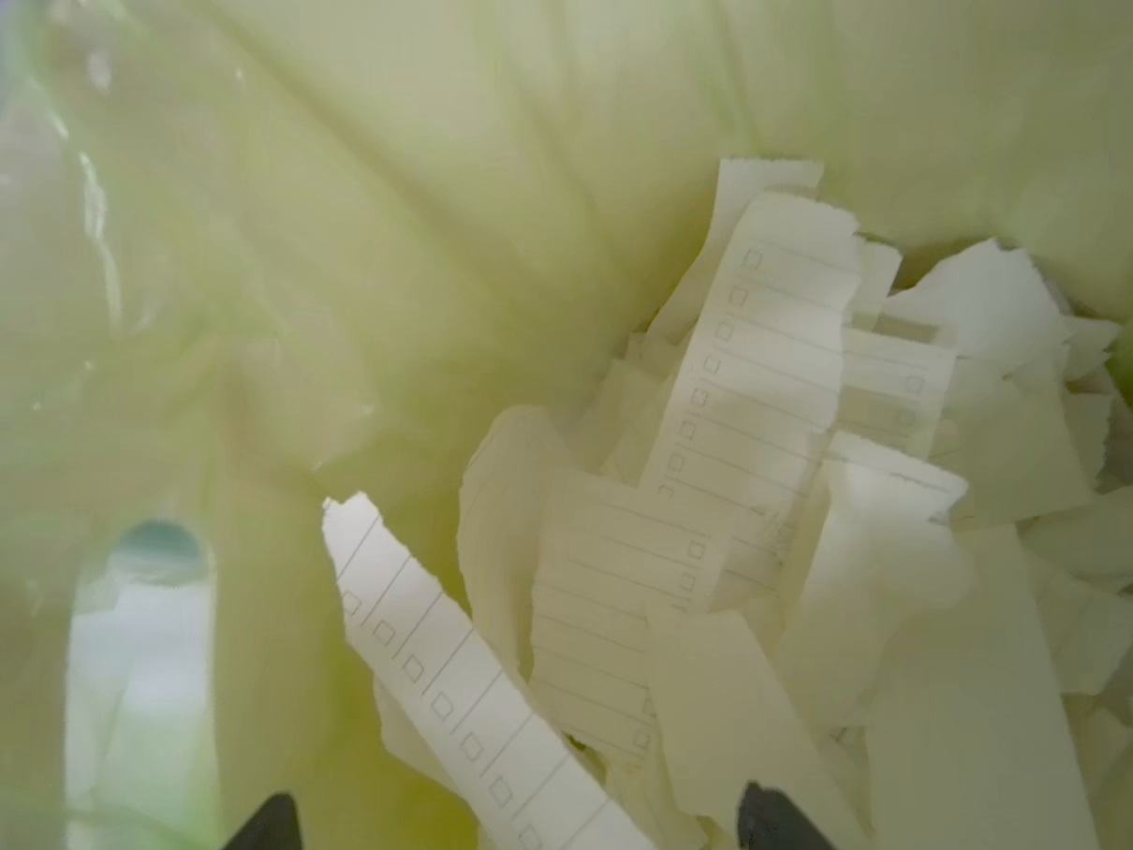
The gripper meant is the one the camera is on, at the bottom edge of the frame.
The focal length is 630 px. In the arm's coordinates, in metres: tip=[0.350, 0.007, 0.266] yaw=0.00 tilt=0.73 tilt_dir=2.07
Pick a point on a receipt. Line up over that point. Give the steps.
Receipt: pixel (629, 548)
Where the gripper would land: (666, 702)
Gap right in the image ≈ -0.009 m
Gap up in the image ≈ 0.043 m
Image right, in the arm's axes = (cos(yaw), sin(yaw)) = (cos(0.00), sin(0.00)) = (1.000, 0.000)
Image up, in the arm's axes = (-sin(yaw), cos(yaw)) = (0.000, 1.000)
Move = gap right × image right + gap up × image up = -0.009 × (1.000, 0.000) + 0.043 × (0.000, 1.000) = (-0.009, 0.043) m
New position = tip + move = (0.350, 0.007) + (-0.009, 0.043) = (0.341, 0.050) m
Distance to move = √((-0.009)² + 0.043²) = 0.044 m
Lined up already (within 0.02 m)? 0.044 ≥ 0.02, so no
